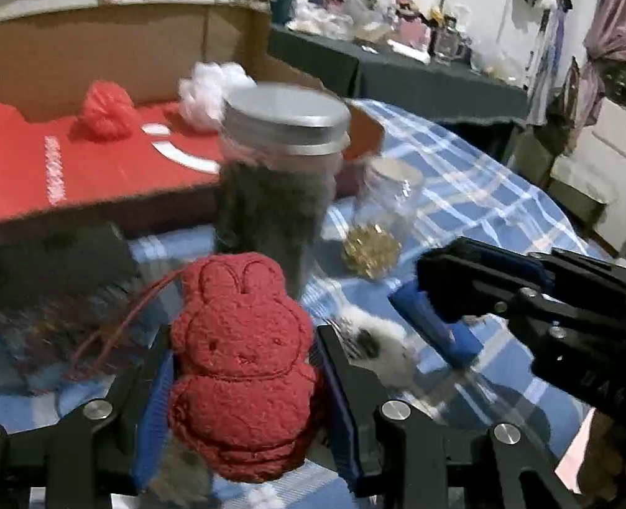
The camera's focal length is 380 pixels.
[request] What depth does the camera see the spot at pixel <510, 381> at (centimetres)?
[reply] 22.8 cm
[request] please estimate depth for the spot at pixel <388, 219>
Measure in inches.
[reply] 9.8 in
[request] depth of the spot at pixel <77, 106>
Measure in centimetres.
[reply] 37.4 cm
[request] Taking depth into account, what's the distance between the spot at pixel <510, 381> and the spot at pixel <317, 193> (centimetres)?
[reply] 18.5 cm
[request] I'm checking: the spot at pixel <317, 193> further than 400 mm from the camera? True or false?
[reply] false
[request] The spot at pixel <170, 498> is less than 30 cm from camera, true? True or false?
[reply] true
